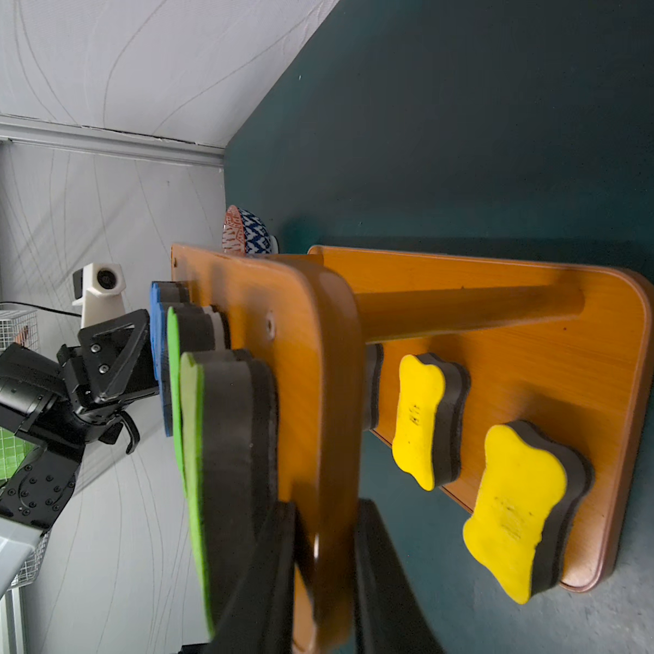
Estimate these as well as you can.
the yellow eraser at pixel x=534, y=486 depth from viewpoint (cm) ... 15
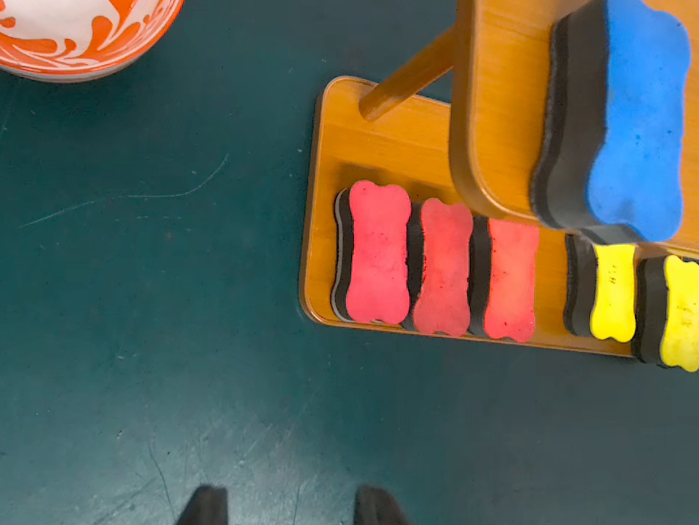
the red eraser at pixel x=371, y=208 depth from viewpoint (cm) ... 27
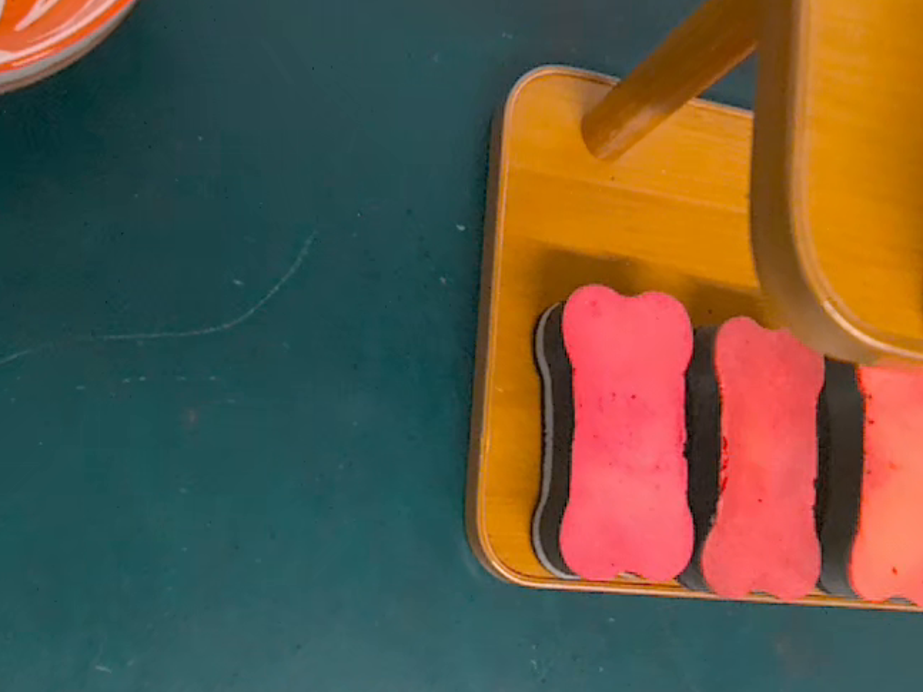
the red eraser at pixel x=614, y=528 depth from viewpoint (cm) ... 24
